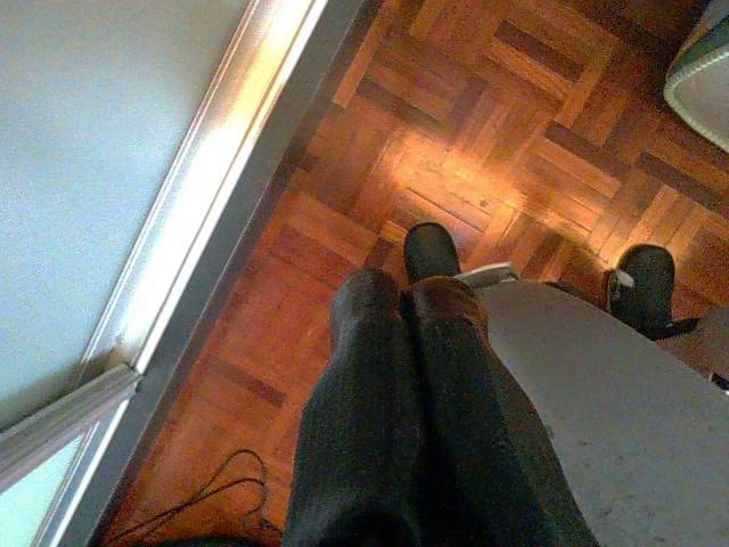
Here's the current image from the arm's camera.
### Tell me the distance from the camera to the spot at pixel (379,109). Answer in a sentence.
The spot at pixel (379,109) is at a depth of 62.1 cm.

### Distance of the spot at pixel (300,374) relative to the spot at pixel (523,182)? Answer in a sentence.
The spot at pixel (523,182) and the spot at pixel (300,374) are 41.3 cm apart.

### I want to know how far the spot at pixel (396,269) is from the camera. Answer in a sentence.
The distance between the lens and the spot at pixel (396,269) is 65.1 cm.

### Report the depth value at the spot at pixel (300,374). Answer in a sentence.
From the viewpoint of this photo, the spot at pixel (300,374) is 68.1 cm away.

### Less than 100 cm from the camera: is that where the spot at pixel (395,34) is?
yes

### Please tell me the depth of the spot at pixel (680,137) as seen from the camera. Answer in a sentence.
The z-distance from the camera to the spot at pixel (680,137) is 60.5 cm.

